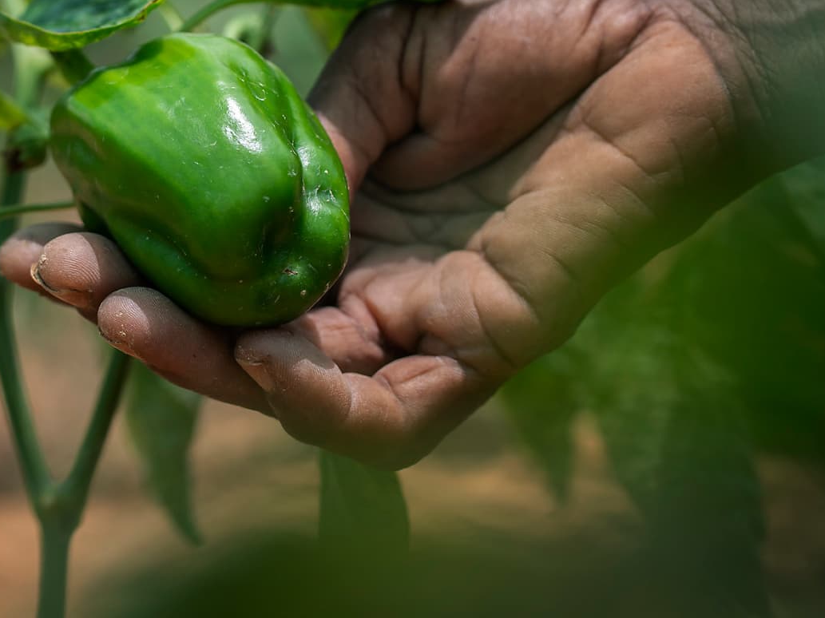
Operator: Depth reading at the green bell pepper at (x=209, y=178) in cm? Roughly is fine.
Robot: 36
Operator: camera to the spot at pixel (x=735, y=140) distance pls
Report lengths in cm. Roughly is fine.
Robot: 42
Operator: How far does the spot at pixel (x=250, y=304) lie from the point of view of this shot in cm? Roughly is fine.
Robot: 37
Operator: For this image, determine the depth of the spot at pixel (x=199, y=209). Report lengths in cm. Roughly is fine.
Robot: 36
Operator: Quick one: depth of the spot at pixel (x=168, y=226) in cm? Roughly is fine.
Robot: 37
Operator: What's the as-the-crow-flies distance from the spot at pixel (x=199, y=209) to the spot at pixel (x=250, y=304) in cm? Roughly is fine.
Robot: 3
